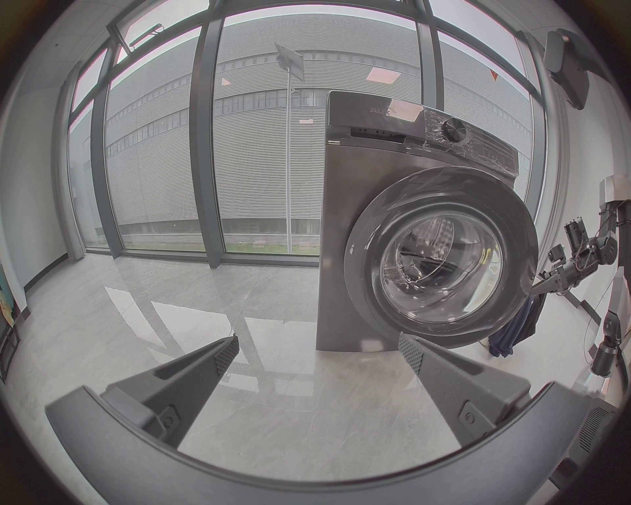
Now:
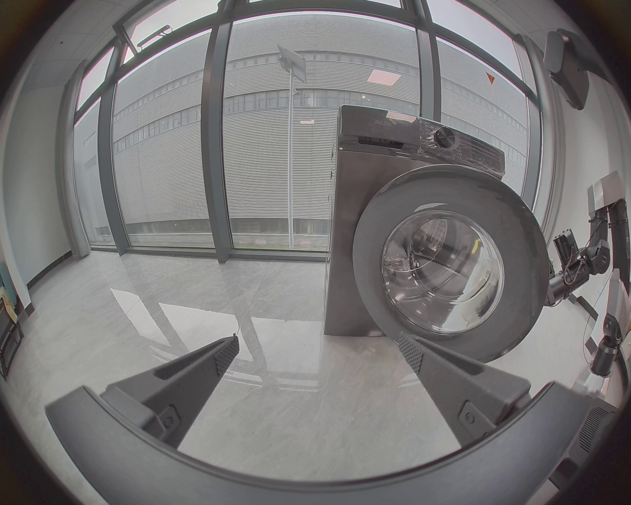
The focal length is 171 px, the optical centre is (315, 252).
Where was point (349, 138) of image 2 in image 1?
[340, 129]
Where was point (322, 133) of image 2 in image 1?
[321, 131]
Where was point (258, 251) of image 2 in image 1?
[251, 255]
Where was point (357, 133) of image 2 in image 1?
[349, 123]
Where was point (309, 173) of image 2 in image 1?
[303, 173]
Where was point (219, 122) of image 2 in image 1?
[209, 120]
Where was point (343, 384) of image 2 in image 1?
[336, 405]
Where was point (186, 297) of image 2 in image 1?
[175, 305]
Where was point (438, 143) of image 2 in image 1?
[447, 136]
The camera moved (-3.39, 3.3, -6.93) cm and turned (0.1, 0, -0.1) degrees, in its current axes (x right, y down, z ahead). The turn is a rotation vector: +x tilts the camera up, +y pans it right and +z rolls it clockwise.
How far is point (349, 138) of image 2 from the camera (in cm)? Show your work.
In image 1: (340, 129)
Lens distortion: too large to triangulate
Depth ≈ 37.4 cm
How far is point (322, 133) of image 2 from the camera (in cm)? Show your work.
In image 1: (321, 131)
Lens distortion: too large to triangulate
Depth ≈ 98.3 cm
